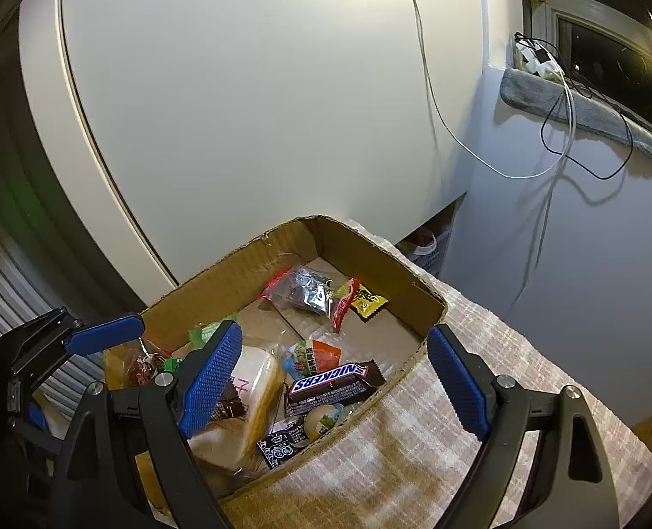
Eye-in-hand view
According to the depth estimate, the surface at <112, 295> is 32.0 cm from the camera.
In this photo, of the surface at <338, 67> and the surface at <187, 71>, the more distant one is the surface at <338, 67>.
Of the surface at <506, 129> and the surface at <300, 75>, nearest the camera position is the surface at <300, 75>.
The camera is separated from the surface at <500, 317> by 67.1 cm.
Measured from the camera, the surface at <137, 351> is 18.8 cm away.
